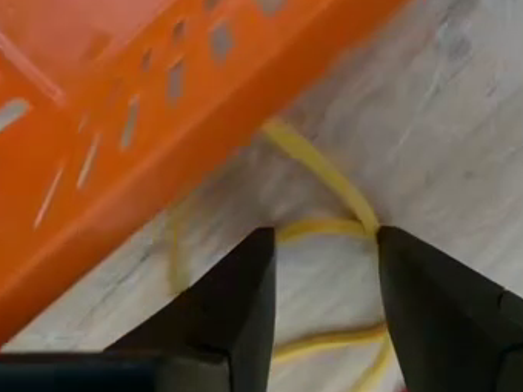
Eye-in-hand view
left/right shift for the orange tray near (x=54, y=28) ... 5.3 cm to the left
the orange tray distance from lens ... 9.5 cm
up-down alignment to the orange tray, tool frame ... 4.6 cm up
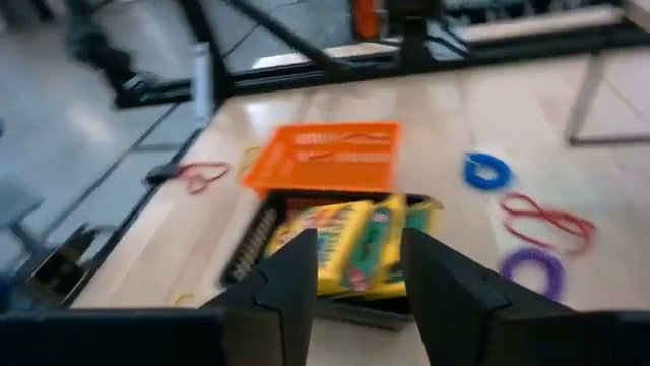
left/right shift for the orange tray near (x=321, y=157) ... 1.8 cm to the left
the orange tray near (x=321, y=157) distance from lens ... 41.7 cm
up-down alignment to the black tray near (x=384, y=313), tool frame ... 9.5 cm down
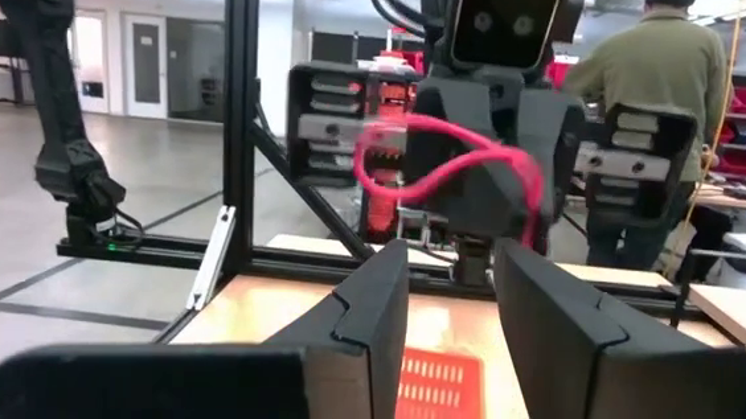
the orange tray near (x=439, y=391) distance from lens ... 41.3 cm
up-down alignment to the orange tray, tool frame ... 28.0 cm down
